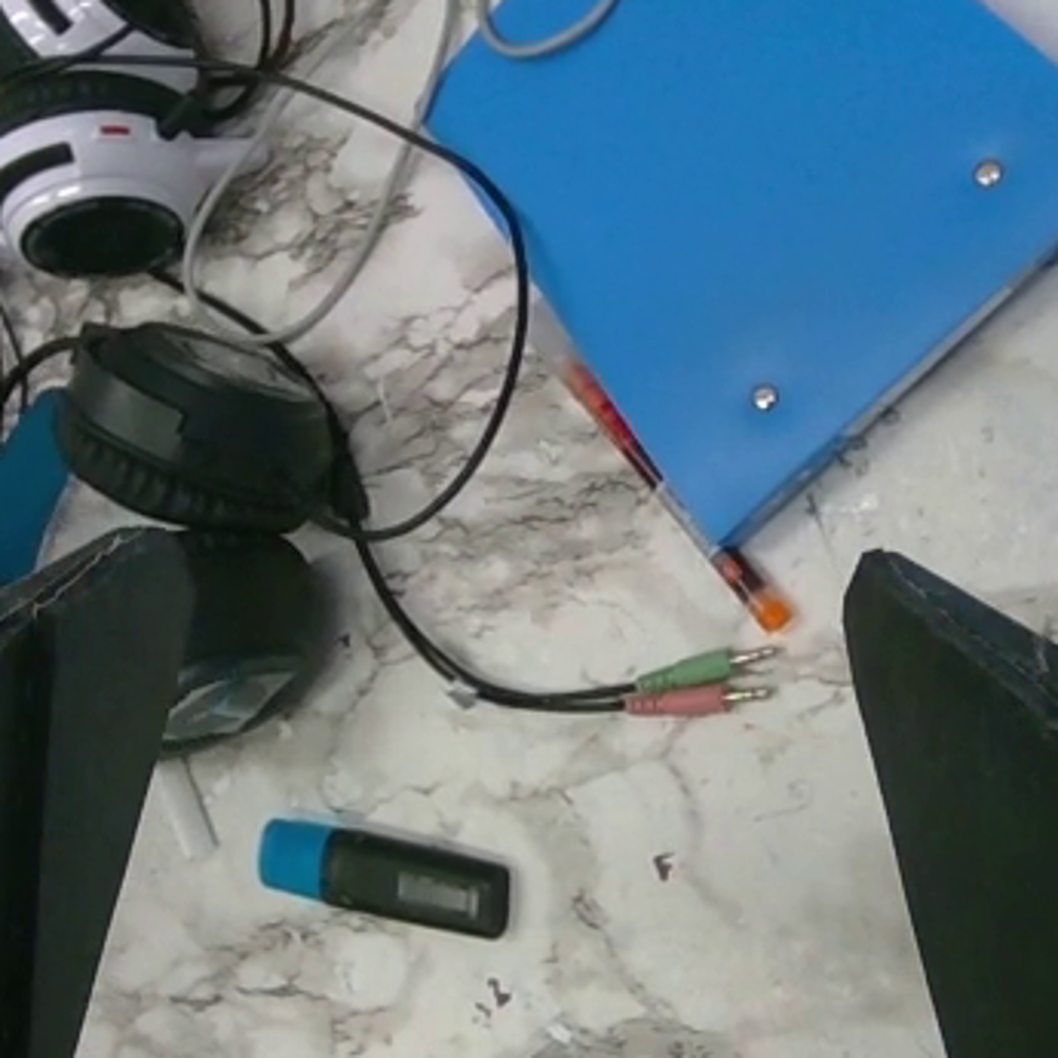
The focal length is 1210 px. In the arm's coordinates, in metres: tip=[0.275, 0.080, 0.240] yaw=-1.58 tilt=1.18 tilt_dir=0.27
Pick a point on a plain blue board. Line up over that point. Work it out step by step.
Plain blue board: pixel (749, 197)
Spot straight below the gripper: (991, 639)
Offset right in the image ≈ -0.054 m
Offset up in the image ≈ 0.138 m
Image right, in the arm's axes = (cos(yaw), sin(yaw)) = (cos(-1.58), sin(-1.58)) = (-0.009, -1.000)
Image up, in the arm's axes = (-sin(yaw), cos(yaw)) = (1.000, -0.009)
Move = offset right · image right + offset up · image up = -0.054 · (-0.009, -1.000) + 0.138 · (1.000, -0.009) = (0.138, 0.053) m
Target = tip + move = (0.275, 0.080) + (0.138, 0.053) = (0.413, 0.133) m
Distance to move = √(0.138² + 0.053²) = 0.148 m
Lined up before the move (within 0.02 m)? 0.148 ≥ 0.02, so no
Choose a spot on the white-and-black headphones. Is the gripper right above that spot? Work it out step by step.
White-and-black headphones: pixel (81, 170)
Spot straight below the gripper: (991, 639)
Offset right in the image ≈ -0.305 m
Offset up in the image ≈ 0.190 m
Image right, in the arm's axes = (cos(yaw), sin(yaw)) = (cos(-1.58), sin(-1.58)) = (-0.009, -1.000)
Image up, in the arm's axes = (-sin(yaw), cos(yaw)) = (1.000, -0.009)
Move = offset right · image right + offset up · image up = -0.305 · (-0.009, -1.000) + 0.190 · (1.000, -0.009) = (0.193, 0.303) m
Target = tip + move = (0.275, 0.080) + (0.193, 0.303) = (0.468, 0.383) m
Distance to move = √(0.193² + 0.303²) = 0.359 m
Lined up (within 0.02 m)? 0.359 ≥ 0.02, so no
